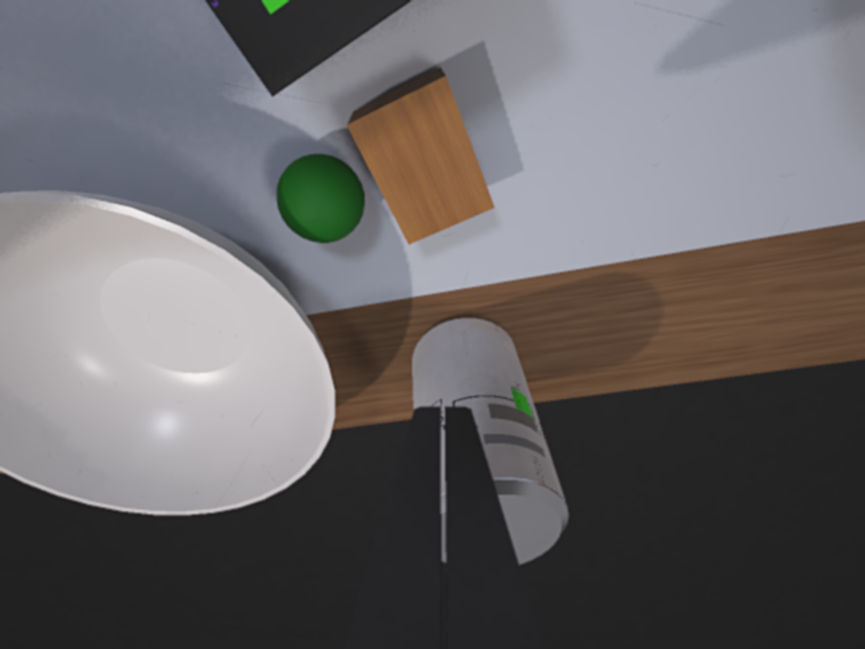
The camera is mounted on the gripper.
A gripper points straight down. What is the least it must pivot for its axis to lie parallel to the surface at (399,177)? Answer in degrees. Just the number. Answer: 90
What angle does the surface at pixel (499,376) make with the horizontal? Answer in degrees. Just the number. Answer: 90
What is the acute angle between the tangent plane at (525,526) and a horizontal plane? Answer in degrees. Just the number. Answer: 0
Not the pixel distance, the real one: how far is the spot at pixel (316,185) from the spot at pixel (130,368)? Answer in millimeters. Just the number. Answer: 182
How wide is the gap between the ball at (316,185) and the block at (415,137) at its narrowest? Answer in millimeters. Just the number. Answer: 8
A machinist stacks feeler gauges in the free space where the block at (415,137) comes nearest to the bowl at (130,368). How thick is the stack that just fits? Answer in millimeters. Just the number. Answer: 58
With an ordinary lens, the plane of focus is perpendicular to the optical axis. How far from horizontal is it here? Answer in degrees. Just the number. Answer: 35
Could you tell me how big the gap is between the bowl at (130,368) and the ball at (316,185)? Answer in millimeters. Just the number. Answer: 20
